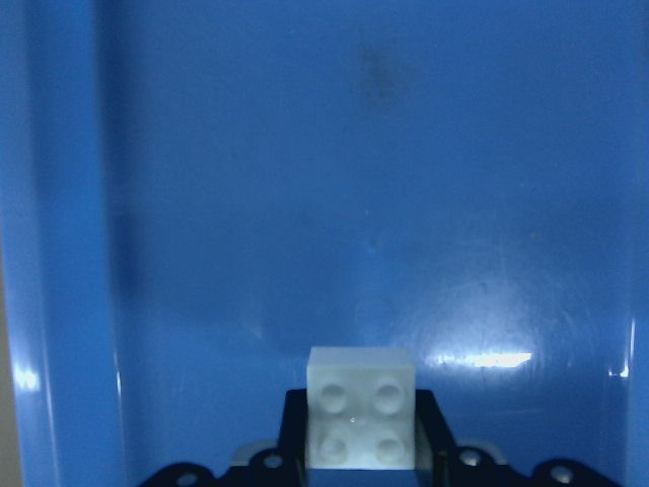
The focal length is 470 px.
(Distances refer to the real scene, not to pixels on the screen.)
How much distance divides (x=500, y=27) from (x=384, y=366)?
5.00 inches

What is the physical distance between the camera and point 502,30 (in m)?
0.170

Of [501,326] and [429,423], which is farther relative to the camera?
[501,326]

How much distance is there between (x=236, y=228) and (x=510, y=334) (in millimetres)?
114

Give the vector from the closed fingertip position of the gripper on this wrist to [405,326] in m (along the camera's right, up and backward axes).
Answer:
(0.018, 0.026, -0.023)

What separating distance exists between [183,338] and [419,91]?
0.427ft

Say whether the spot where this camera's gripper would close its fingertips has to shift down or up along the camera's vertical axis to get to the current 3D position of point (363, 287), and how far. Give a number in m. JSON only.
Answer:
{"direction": "up", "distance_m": 0.041}

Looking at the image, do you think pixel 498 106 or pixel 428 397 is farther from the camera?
pixel 498 106

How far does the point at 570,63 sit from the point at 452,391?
0.431 ft

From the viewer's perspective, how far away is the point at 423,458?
0.136 m

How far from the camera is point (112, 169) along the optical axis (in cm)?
17.7

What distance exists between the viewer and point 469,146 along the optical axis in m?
0.175

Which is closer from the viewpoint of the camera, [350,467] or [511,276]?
[350,467]

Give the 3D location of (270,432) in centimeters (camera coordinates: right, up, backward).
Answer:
(-2.4, -7.6, -18.9)

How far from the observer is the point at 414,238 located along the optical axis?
0.179 metres

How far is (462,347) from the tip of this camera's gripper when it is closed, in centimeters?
5.0

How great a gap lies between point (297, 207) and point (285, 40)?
0.061 meters

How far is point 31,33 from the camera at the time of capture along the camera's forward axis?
0.527 ft

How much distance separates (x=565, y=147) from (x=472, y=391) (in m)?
0.100

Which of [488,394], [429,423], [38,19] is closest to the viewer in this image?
[429,423]

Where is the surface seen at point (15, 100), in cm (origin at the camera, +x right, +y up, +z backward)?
(-10.7, 4.8, -15.9)

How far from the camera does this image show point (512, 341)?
0.184m

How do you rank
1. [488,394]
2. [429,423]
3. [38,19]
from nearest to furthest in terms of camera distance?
[429,423] → [38,19] → [488,394]

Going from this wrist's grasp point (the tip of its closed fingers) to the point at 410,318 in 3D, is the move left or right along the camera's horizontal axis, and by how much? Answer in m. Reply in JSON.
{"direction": "right", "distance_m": 0.020}

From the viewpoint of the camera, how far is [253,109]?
0.173 meters

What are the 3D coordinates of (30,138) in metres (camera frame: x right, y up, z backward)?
(-0.104, 0.036, -0.163)

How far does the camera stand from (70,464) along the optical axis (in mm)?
173
